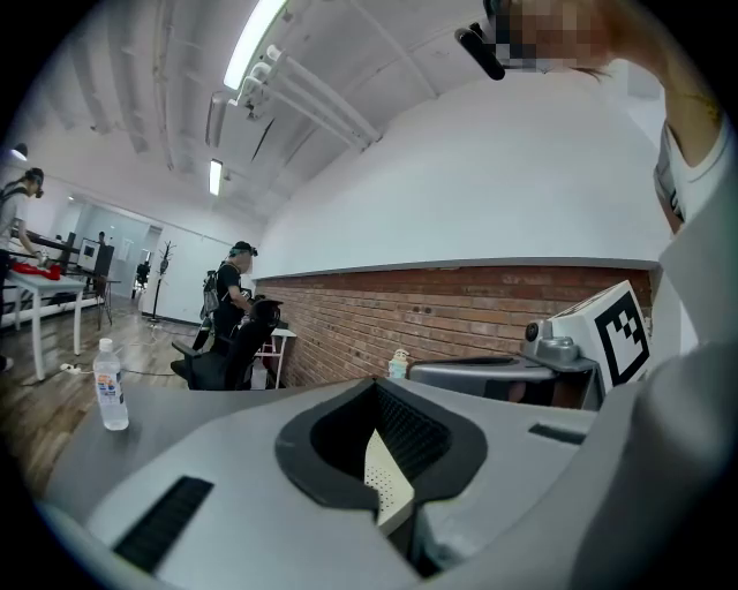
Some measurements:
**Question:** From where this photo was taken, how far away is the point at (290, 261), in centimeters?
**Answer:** 211.5 cm

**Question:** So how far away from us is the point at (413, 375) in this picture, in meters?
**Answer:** 0.131 m

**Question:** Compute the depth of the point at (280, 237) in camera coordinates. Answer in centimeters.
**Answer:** 273.4 cm

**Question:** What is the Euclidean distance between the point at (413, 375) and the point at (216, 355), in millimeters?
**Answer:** 1911 mm

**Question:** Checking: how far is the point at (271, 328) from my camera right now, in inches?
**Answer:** 47.9 in

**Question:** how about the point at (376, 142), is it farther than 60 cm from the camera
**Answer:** yes

